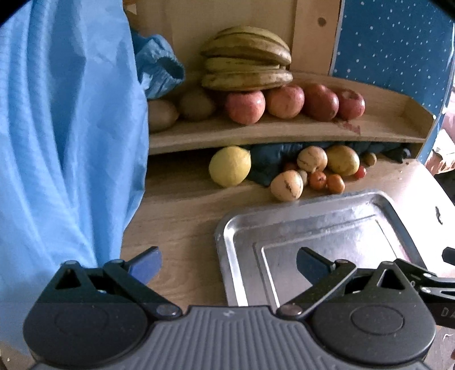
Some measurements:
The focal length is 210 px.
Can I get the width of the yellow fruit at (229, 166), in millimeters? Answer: Around 56 mm, I'd say.
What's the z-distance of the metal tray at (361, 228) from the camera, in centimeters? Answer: 26.9 cm, roughly.
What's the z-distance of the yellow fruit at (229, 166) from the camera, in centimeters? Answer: Roughly 29.0 cm.
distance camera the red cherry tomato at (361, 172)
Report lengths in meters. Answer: Roughly 0.327 m.
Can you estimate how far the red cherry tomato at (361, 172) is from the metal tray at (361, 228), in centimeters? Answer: I get 11.5 cm.
